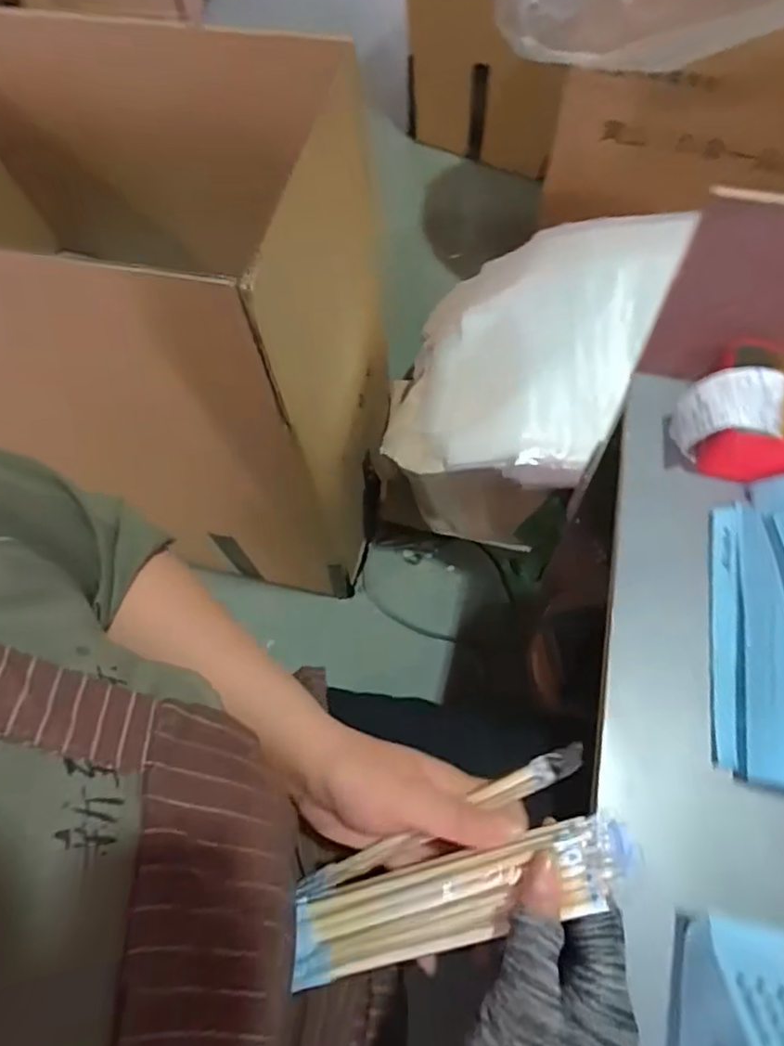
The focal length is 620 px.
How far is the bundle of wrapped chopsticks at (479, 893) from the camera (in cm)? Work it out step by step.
Endpoints: (295, 943), (630, 854)
True size ≈ 18.5 cm
Size in the image = √((630 - 295)² + (943 - 854)²) = 347 px
Distance from the camera = focal length × true size / size in the image = 620 × 18.5 / 347 = 33.1 cm
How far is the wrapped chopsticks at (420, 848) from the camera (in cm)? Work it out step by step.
Endpoints: (302, 897), (582, 753)
True size ≈ 17.5 cm
Size in the image = √((582 - 302)² + (897 - 753)²) = 315 px
Distance from the camera = focal length × true size / size in the image = 620 × 17.5 / 315 = 34.4 cm
